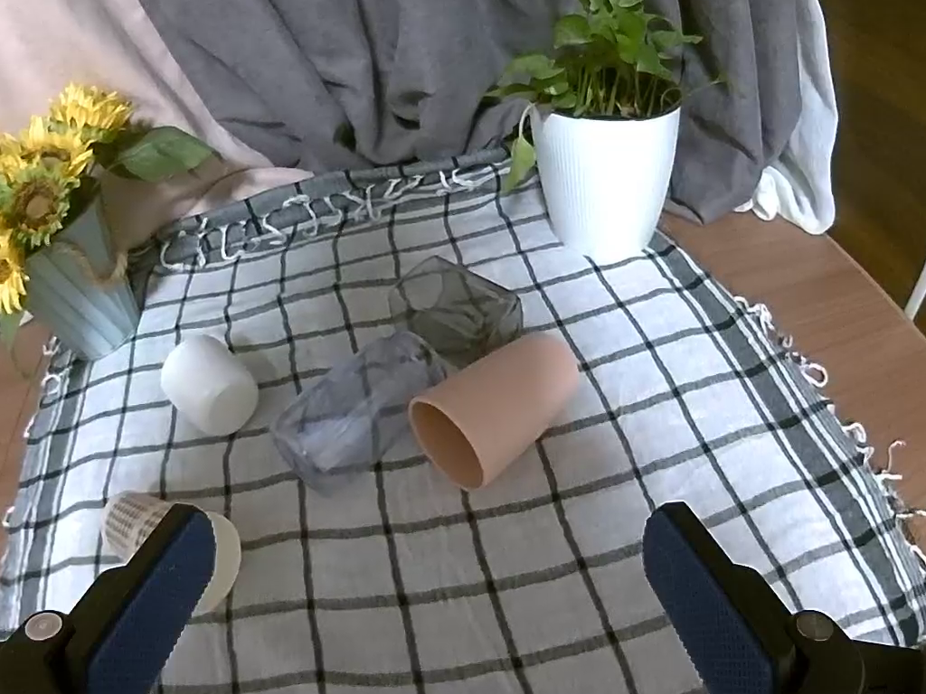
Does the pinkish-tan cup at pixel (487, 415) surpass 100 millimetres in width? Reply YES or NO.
NO
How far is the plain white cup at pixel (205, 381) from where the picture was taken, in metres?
around 0.407 metres
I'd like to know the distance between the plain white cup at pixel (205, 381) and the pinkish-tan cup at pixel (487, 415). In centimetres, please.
around 22.0 centimetres
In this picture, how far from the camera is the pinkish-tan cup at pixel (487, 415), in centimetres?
around 33.6 centimetres
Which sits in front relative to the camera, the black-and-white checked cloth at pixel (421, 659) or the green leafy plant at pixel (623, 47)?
the black-and-white checked cloth
